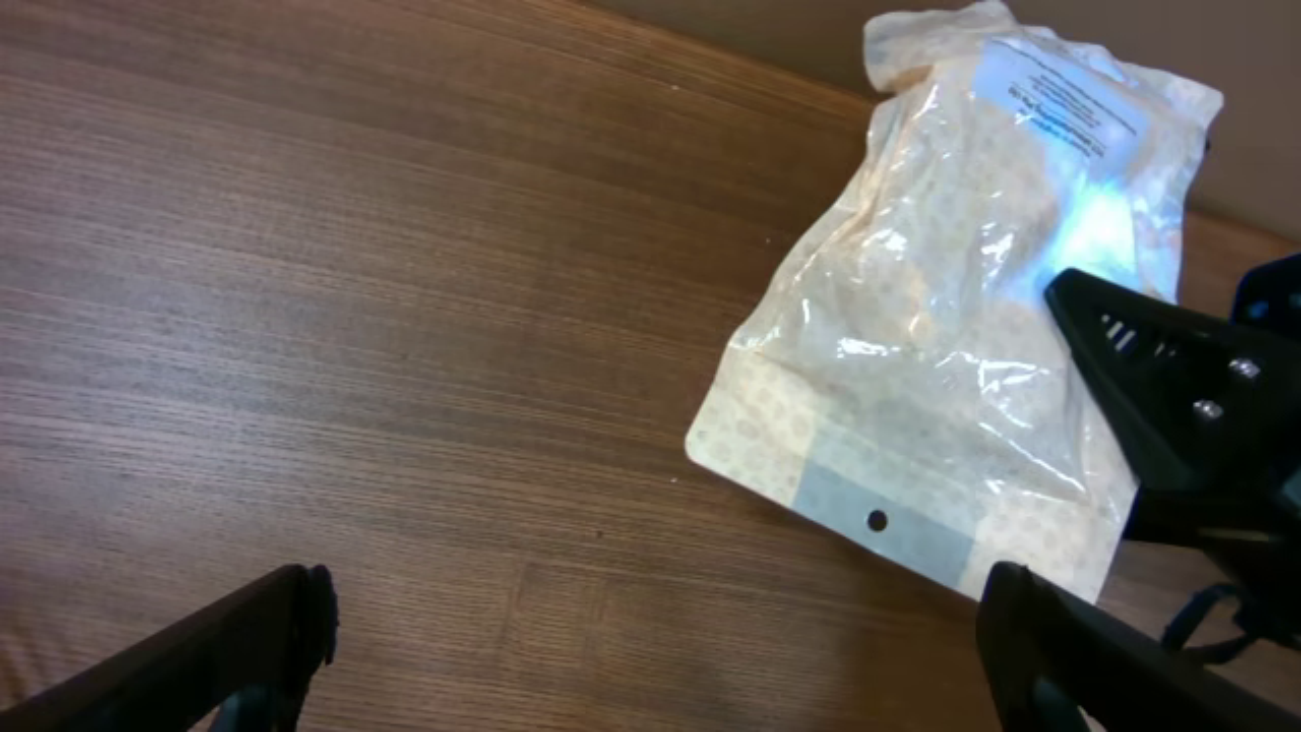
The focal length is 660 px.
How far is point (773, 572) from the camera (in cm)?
30.8
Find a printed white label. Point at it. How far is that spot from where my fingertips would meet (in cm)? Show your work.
Where the fingertips would meet: pixel (644, 600), depth ~ 9.5 cm
Printed white label: pixel (1060, 100), depth ~ 22.9 cm
Ahead = object depth - fingertip depth = 22.9 - 9.5 = 13.4 cm
Right of the fingertips ~ 14.4 cm
Down from the fingertips ~ -12.7 cm
Total distance = sqrt(ahead**2 + right**2 + down**2) = sqrt(13.4**2 + 14.4**2 + (-12.7)**2) = 23.4 cm
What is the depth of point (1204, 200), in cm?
40.4
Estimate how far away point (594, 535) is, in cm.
29.5
